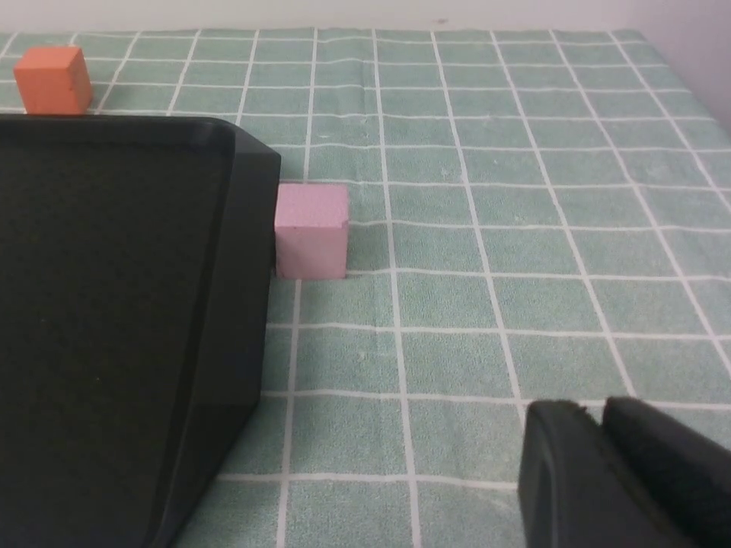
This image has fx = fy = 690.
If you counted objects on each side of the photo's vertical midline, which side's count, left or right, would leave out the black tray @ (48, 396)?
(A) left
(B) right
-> (B) right
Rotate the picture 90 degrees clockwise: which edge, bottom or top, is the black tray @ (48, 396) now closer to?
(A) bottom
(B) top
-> (B) top
